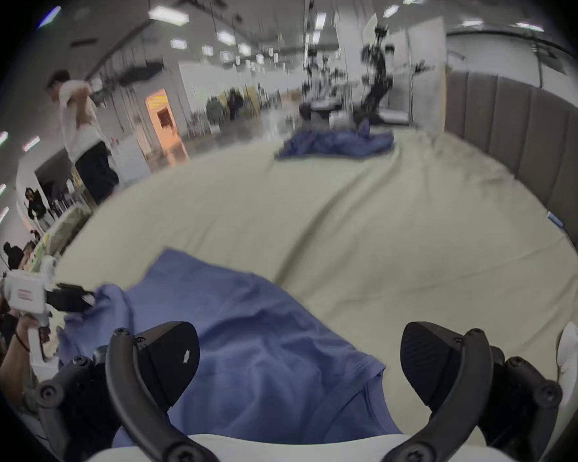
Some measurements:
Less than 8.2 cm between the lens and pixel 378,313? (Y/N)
N

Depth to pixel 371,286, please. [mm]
177

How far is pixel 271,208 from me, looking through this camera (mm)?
316

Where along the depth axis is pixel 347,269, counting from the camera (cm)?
19.8

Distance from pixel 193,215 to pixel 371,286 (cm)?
34.8

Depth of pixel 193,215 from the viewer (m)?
0.358

